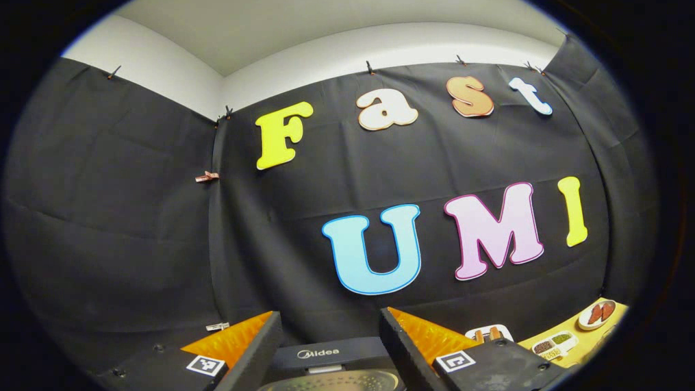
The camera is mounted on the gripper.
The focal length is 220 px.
farther from camera: pixel (392,152) or pixel (476,167)? Answer in a sentence.
It's pixel (392,152).
Need depth of pixel (456,222) from the camera. Tell me briefly.
About 25.2 in from the camera.
If you stretched a string from pixel (392,152) straight to pixel (396,237), how long would it be? Tell me briefly.
Roughly 13.3 in.
Depth reading at pixel (396,237)? Tell me briefly.
26.8 in, roughly.
